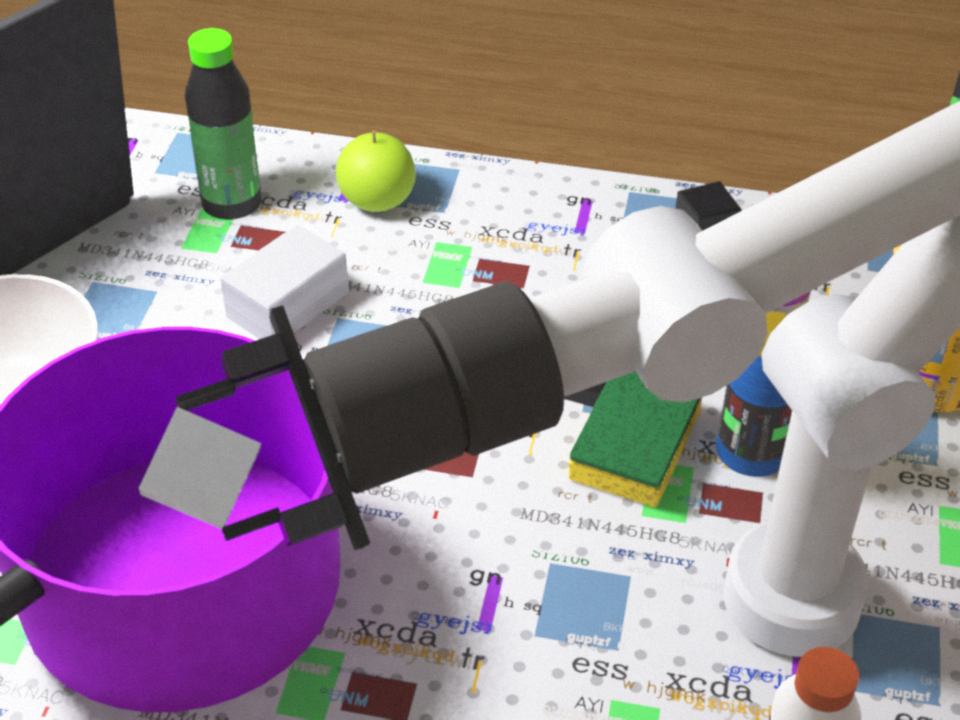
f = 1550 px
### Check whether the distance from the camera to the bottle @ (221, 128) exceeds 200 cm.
No.

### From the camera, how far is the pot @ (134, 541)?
The range from the camera to the pot @ (134, 541) is 96.1 cm.

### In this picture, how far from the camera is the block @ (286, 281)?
Seen from the camera, the block @ (286, 281) lies at a depth of 107.7 cm.

